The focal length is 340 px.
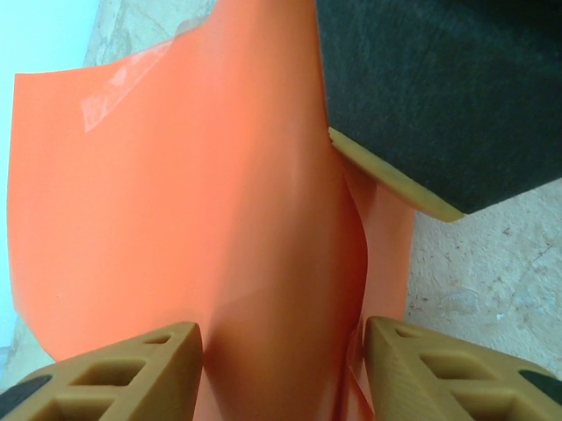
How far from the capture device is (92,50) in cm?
38.7

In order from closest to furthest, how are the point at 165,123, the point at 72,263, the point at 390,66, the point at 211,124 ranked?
the point at 390,66
the point at 211,124
the point at 165,123
the point at 72,263

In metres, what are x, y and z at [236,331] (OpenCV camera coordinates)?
(-0.011, 0.032, 0.089)

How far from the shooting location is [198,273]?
0.11m

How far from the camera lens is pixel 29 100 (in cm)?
19.1

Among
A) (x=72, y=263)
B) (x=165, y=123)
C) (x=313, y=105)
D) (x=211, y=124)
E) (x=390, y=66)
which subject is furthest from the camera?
(x=72, y=263)

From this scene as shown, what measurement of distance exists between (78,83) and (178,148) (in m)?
0.09

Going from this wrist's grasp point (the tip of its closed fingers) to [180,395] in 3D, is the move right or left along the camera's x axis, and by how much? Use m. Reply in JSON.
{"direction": "left", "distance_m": 0.023}

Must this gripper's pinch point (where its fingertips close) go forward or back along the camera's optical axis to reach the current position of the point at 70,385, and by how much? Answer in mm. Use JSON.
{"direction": "back", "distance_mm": 32}

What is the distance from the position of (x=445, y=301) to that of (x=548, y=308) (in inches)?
1.17

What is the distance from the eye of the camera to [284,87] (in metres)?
0.09

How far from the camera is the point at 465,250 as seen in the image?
0.12 meters

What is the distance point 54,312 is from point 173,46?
5.40 inches

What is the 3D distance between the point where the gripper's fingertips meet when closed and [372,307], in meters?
0.03

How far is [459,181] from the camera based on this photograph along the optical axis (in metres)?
0.07

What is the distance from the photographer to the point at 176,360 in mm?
75

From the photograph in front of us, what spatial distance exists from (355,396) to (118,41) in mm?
384

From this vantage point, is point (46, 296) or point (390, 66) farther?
point (46, 296)

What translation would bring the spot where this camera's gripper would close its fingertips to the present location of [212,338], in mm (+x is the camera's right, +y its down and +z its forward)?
(-19, 2, 2)

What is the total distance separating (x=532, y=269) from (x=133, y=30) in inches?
14.38

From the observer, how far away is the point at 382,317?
0.290 feet

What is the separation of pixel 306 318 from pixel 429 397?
3.4cm

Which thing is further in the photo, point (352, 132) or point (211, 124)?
point (211, 124)

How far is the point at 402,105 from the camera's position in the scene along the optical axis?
0.210 ft

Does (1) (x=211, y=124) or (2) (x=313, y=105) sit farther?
(1) (x=211, y=124)

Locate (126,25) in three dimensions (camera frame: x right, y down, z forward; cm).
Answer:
(-15.2, -18.4, 34.1)

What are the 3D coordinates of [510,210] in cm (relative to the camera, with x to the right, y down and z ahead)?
(8.0, 0.1, 11.6)
